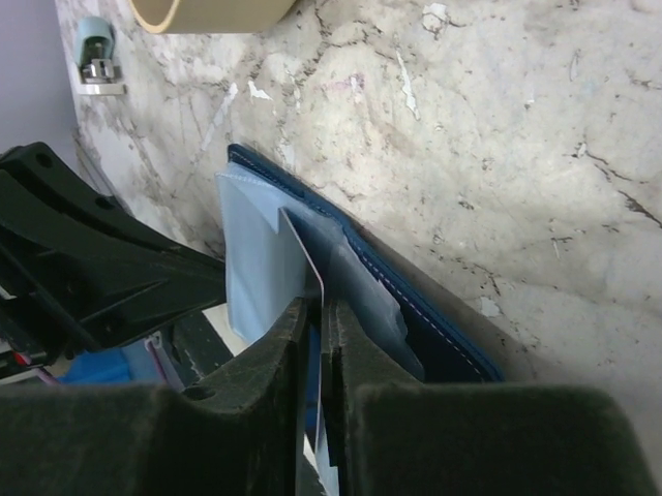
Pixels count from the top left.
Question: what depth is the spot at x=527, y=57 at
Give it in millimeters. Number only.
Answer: 92

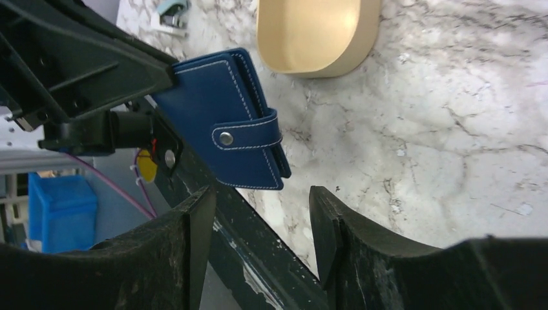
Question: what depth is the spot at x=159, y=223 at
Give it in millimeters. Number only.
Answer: 92

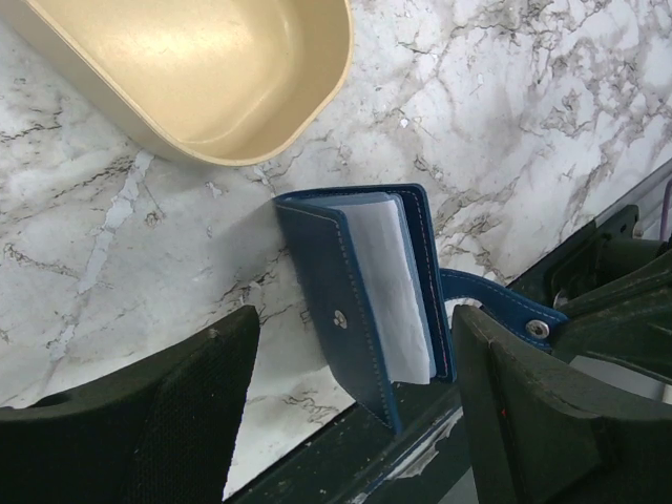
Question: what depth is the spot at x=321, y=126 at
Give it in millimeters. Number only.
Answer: 243

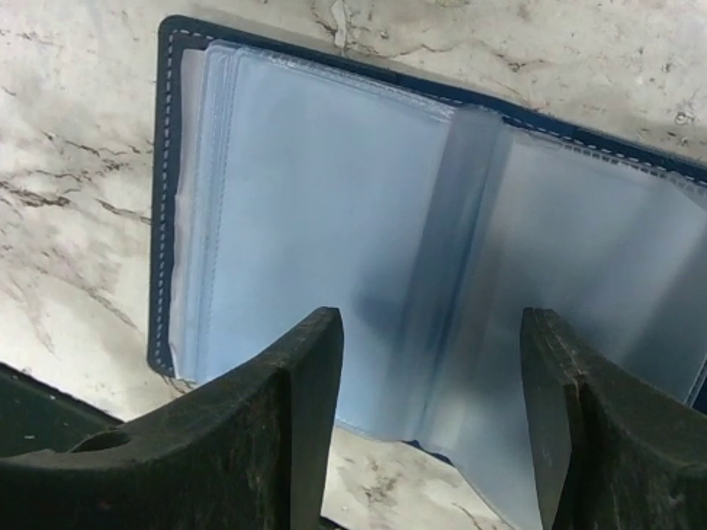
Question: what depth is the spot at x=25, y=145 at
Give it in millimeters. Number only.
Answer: 195

